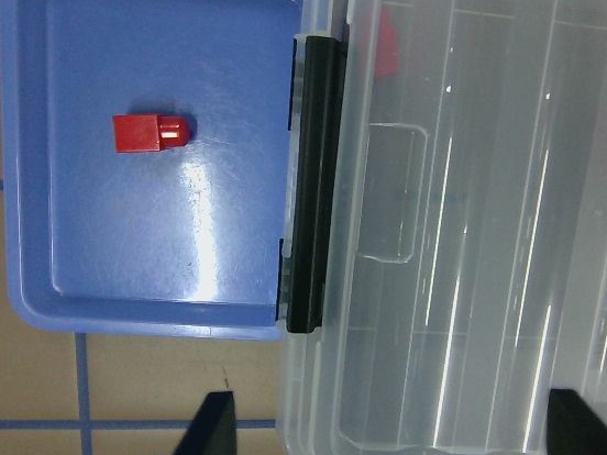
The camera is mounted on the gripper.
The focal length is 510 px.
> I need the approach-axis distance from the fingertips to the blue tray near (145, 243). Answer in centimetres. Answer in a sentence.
Depth-wise, along the approach, the blue tray near (145, 243) lies in front of the fingers by 31.3 centimetres.
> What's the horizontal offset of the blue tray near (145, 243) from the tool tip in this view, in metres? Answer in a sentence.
Laterally, the blue tray near (145, 243) lies away from the gripper tips by 0.206 metres left.
